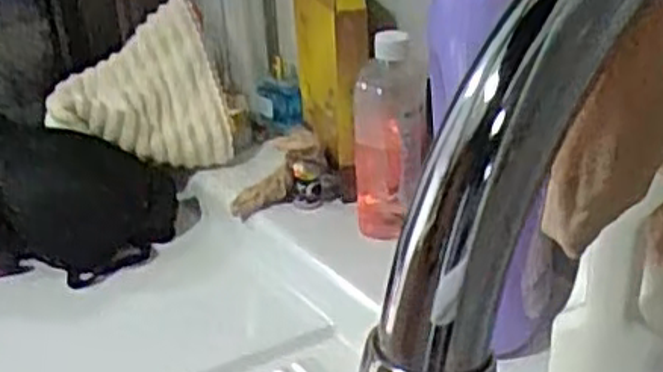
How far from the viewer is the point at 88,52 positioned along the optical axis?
1085 millimetres

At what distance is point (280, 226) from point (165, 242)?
0.11m

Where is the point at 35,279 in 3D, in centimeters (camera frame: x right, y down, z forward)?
(-25.8, 8.3, 81.9)

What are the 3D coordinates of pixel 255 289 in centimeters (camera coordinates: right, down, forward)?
(-6.9, 9.4, 82.1)

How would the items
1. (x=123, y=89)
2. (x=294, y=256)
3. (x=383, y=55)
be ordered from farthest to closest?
(x=123, y=89) → (x=294, y=256) → (x=383, y=55)

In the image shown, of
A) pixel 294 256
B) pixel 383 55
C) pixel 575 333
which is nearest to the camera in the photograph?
pixel 575 333

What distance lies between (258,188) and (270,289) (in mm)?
112

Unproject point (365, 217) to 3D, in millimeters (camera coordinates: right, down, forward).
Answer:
(33, 29, 852)

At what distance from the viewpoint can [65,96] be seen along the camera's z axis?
90.2 centimetres

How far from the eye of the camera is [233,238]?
2.867 feet

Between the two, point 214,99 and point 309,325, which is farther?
point 214,99

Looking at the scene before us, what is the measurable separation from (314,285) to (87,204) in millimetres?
242

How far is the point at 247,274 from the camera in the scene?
33.12 inches

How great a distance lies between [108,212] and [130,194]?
28 mm

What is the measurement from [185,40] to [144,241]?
0.782ft

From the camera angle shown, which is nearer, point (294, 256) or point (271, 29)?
point (294, 256)

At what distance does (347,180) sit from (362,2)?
6.47 inches

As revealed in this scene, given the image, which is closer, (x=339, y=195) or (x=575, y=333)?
(x=575, y=333)

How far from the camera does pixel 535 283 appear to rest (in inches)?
24.17

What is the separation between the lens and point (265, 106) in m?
0.99

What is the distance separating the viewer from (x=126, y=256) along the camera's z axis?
2.722ft

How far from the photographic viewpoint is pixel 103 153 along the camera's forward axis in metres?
0.90

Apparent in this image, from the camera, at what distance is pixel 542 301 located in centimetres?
63.7
